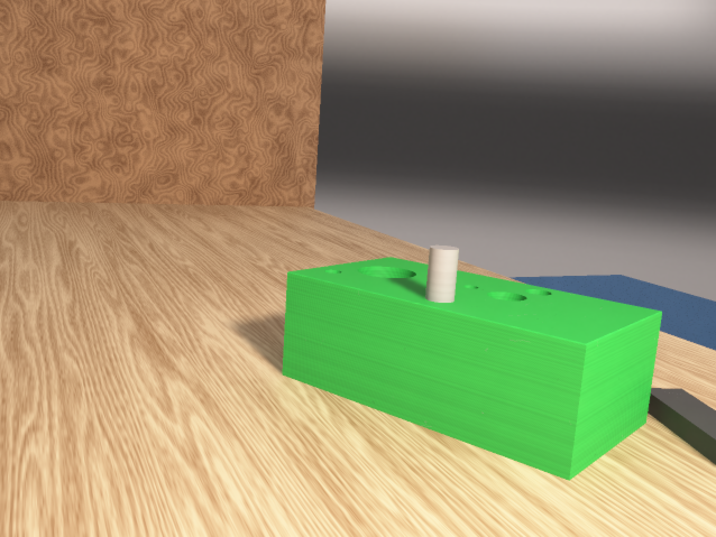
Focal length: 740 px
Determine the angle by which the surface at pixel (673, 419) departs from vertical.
About 1°.
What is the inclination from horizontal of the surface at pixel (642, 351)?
About 90°.
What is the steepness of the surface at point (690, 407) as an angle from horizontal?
About 0°.
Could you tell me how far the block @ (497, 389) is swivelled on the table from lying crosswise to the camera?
About 40°.
